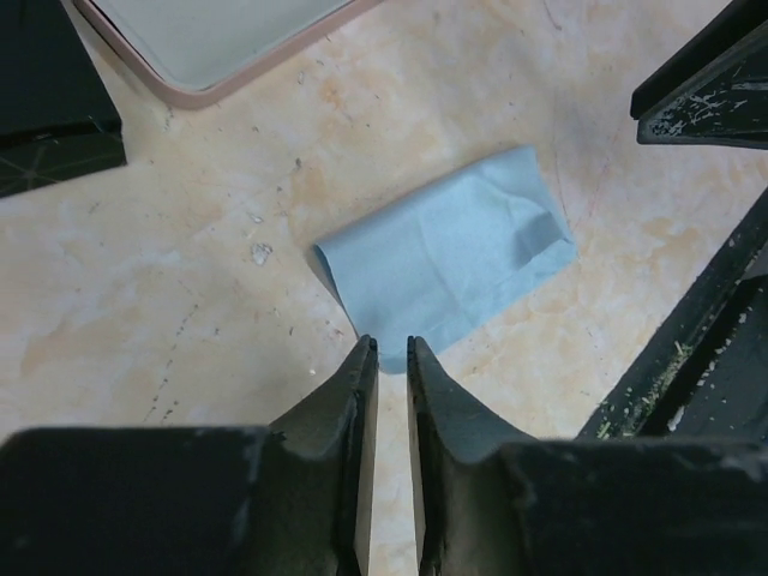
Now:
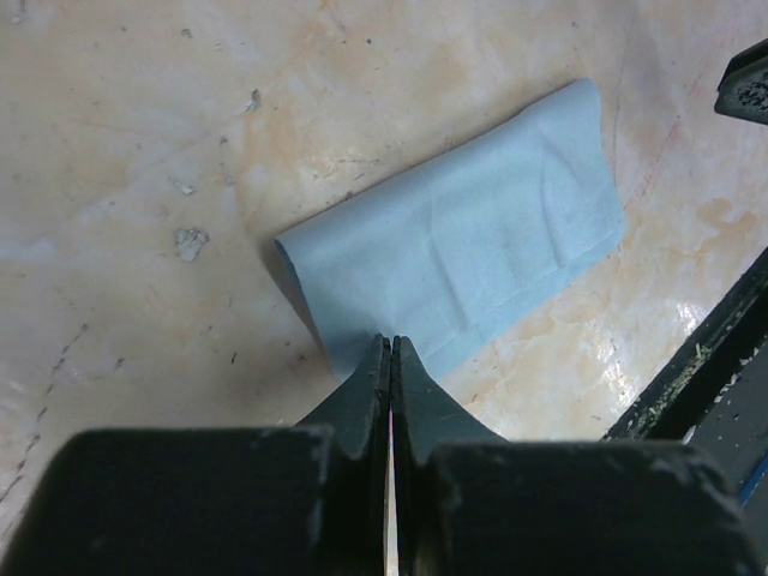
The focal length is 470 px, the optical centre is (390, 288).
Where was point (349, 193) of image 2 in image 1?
[362, 217]
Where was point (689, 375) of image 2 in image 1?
[675, 369]
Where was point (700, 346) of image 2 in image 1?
[679, 344]
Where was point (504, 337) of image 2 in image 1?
[492, 323]
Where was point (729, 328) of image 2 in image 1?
[704, 328]
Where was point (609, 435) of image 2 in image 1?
[600, 410]
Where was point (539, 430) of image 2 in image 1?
[534, 400]
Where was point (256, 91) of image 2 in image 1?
[298, 159]
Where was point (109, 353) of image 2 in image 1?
[210, 324]
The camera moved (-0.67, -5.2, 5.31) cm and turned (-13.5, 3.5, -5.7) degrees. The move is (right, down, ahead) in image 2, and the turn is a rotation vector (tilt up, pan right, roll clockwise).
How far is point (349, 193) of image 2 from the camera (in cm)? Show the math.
Same point in image 1: (362, 217)
Lens distortion: small
With the camera's turn undone = (362, 217) rotated by (13.5, -3.5, 5.7) degrees = (344, 92)
Disparity in y = 92 - 193 = -101 px
Pixels from centre = 92 - 288 = -196 px
Depth = (focal length × move down - pixels from centre × move ahead) / disparity = (470 × (-5.2) - (-196) × 5.31) / (-101) = (-2444 - (-1040.76)) / (-101) = -1403.24 / (-101) = 13.9 cm
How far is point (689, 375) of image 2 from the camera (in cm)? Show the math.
Same point in image 1: (675, 369)
Lens distortion: small
With the camera's turn undone = (675, 369) rotated by (13.5, -3.5, 5.7) degrees = (629, 282)
Disparity in y = 282 - 375 = -93 px
Pixels from centre = 282 - 288 = -6 px
Depth = (focal length × move down - pixels from centre × move ahead) / disparity = (470 × (-5.2) - (-6) × 5.31) / (-93) = (-2444 - (-31.86)) / (-93) = -2412.14 / (-93) = 25.9 cm
